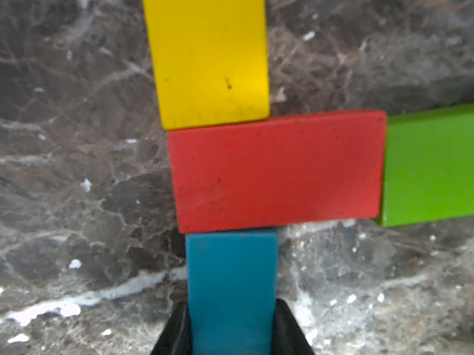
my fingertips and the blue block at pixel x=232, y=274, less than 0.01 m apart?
No.
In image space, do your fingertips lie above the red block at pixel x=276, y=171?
No.
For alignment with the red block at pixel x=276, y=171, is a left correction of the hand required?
No.
